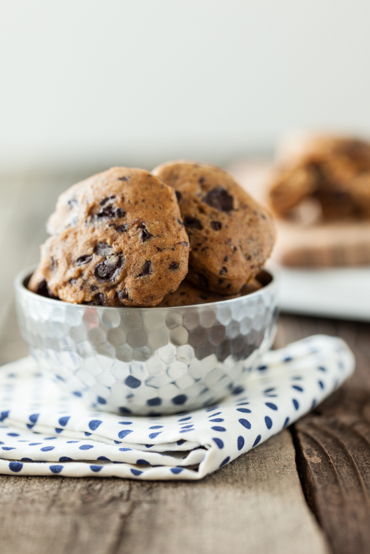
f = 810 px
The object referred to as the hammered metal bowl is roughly 4.4 inches long.
